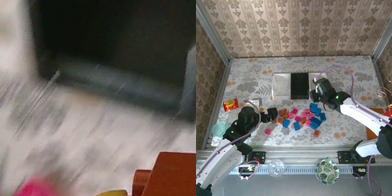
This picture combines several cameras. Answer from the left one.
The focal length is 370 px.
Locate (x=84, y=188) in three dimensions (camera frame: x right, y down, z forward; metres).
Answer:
(-0.008, 0.064, 0.272)

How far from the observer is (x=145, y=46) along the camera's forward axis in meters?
0.279

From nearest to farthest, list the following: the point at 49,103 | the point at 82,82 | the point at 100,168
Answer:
the point at 82,82 → the point at 100,168 → the point at 49,103

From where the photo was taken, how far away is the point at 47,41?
0.243 m

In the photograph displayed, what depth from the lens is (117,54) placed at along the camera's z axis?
0.285m

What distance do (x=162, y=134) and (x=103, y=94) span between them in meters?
0.053

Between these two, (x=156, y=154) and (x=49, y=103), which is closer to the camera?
(x=156, y=154)

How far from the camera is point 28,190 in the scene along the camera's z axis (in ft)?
0.860

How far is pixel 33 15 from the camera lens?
0.234 metres

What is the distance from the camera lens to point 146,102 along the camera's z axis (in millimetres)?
236

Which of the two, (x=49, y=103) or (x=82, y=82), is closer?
(x=82, y=82)

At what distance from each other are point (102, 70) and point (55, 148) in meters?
0.080

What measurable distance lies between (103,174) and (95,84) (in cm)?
6.7

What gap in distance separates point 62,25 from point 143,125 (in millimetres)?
91

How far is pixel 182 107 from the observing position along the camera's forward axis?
8.83 inches

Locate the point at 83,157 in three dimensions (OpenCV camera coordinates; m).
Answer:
(-0.009, 0.043, 0.279)

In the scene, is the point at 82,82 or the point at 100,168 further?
the point at 100,168

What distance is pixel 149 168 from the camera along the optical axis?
26.0 cm

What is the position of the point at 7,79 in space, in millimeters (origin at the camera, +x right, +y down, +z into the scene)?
(-72, -16, 318)

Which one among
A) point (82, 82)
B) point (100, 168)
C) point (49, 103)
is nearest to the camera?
point (82, 82)

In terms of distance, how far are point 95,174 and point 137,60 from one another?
0.089 meters

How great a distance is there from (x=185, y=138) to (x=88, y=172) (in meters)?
0.074

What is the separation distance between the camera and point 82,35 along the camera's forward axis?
268 mm
